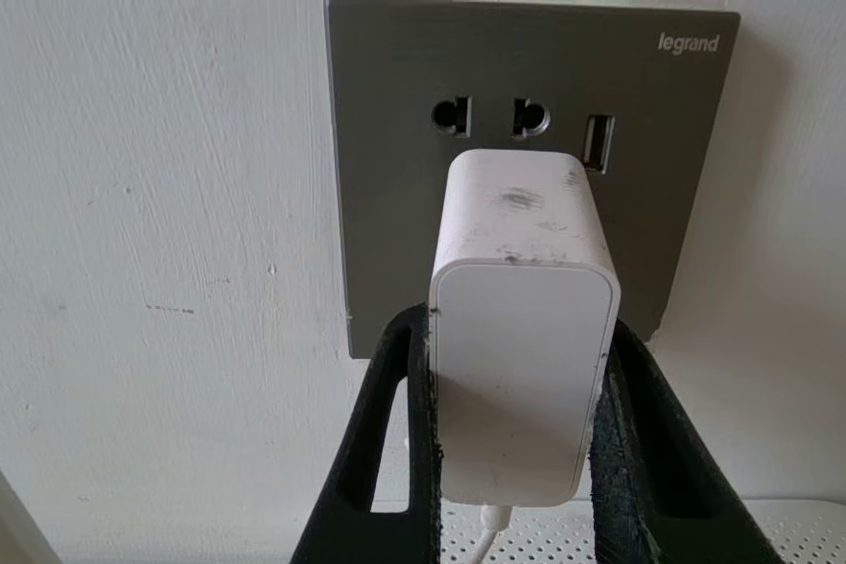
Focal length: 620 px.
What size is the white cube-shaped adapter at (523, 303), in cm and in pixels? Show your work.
Actual size ≈ 7.6 cm
Endpoints: (511, 505), (533, 151)
Size in the image = √((533 - 511)² + (505 - 151)²) = 355 px
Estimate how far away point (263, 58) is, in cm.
14.2
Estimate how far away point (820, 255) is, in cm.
17.2
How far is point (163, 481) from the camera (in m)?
0.22
